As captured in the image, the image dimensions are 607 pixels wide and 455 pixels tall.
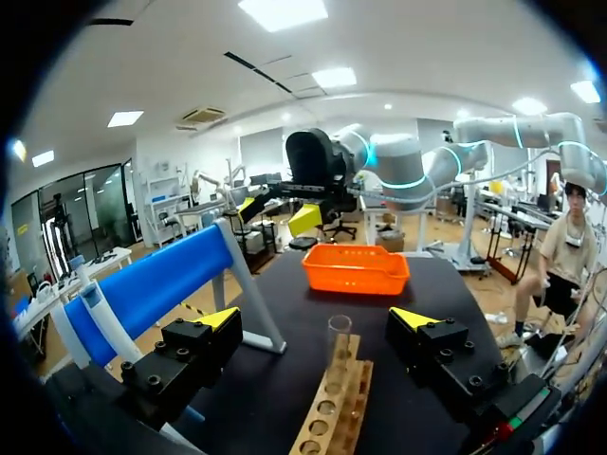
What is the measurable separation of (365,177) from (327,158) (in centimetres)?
439.9

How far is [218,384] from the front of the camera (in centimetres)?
27.0

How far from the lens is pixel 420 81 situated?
215.4 cm

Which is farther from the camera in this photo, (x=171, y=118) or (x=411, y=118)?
(x=411, y=118)

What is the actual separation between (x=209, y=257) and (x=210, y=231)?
1.56 inches

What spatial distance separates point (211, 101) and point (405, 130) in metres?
4.488

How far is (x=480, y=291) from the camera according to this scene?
1442 mm

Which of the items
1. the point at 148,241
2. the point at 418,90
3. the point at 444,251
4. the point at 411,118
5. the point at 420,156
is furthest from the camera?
the point at 411,118

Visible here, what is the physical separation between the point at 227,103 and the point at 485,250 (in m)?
5.064

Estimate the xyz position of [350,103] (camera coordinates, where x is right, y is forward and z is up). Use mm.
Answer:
(774, 3455, 2770)

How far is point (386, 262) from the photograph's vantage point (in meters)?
0.615

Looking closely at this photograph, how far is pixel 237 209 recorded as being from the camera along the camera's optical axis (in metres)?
2.080

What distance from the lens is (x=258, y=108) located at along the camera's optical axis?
11.554ft

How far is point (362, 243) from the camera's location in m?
2.915

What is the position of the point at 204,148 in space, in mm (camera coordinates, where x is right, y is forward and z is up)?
(-3012, 4604, 2474)

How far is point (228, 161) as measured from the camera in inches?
109.48

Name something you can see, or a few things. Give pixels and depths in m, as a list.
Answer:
- upright test tube (339, 342): 0.162 m

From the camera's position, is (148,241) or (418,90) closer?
(418,90)
